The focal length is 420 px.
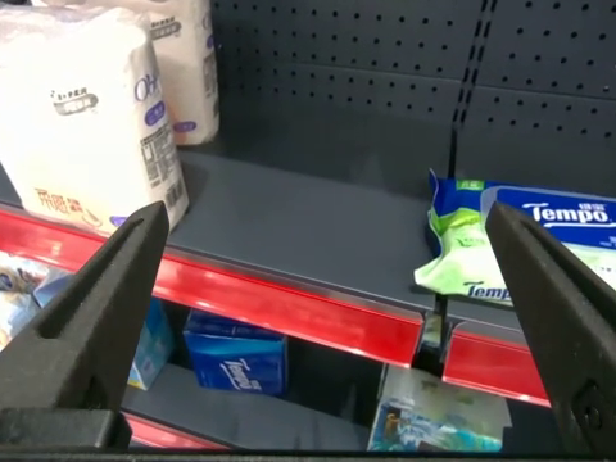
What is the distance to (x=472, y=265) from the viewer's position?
0.286 metres

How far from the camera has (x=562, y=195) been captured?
1.066 feet

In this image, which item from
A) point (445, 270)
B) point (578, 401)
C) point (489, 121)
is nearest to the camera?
point (578, 401)

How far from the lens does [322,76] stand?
1.733 feet

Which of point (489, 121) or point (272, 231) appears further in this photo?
point (489, 121)

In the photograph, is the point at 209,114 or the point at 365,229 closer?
the point at 365,229

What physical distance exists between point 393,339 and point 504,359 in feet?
0.243

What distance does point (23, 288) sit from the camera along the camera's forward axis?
809 mm

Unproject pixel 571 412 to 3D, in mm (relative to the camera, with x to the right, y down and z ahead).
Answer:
(54, 37, 87)

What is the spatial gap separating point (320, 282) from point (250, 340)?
31.3cm

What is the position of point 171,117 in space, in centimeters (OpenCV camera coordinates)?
(-14.1, -11.7, 42.8)

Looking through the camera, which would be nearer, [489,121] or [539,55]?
[539,55]

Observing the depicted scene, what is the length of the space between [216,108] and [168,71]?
7.7 cm

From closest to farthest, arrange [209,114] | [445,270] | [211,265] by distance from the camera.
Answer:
[445,270], [211,265], [209,114]

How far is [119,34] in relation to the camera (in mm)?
251

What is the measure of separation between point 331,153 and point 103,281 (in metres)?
0.386

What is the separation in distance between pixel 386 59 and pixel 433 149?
0.120 metres

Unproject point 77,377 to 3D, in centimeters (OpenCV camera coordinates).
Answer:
(-4.0, 2.6, 7.2)

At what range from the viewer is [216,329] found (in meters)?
0.604

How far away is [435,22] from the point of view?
45.5 cm

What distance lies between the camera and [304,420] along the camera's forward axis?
66.3cm

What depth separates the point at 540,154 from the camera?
46.9 cm

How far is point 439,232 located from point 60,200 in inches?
11.86
